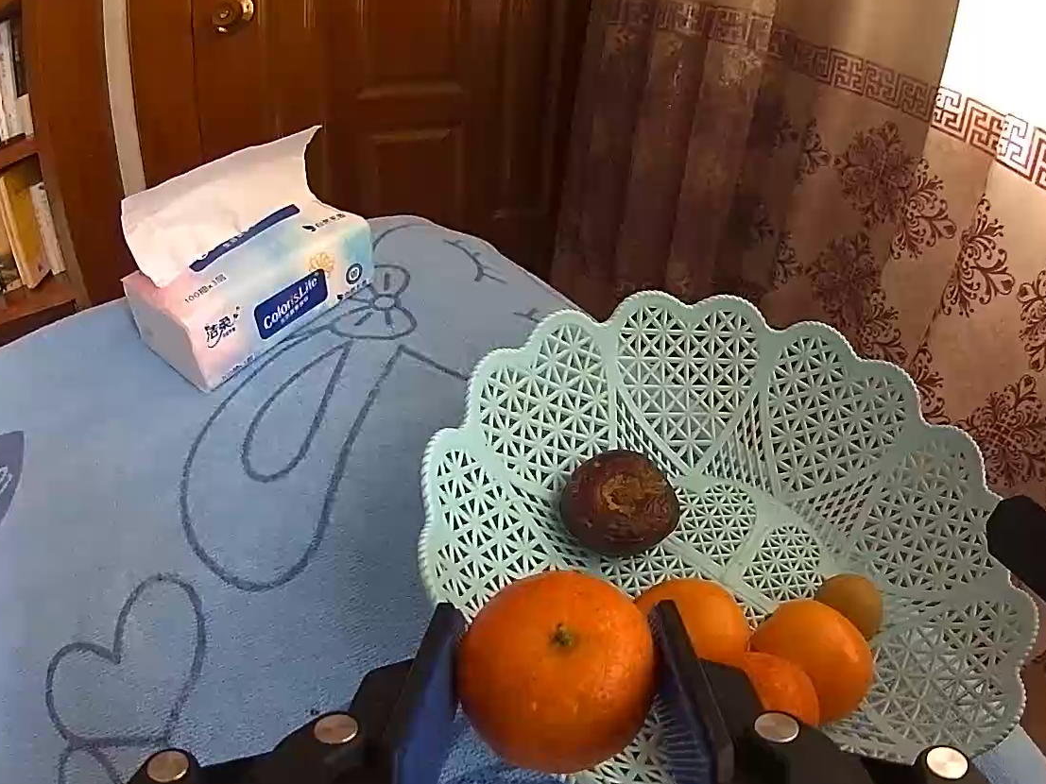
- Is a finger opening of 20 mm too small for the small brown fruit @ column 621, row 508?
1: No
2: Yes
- 2
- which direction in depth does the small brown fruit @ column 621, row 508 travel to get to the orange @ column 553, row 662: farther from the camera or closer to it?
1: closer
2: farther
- 1
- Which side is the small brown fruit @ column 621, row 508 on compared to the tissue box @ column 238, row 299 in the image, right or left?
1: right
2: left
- 1
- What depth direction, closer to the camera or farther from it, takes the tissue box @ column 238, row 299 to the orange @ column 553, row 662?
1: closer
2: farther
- 1
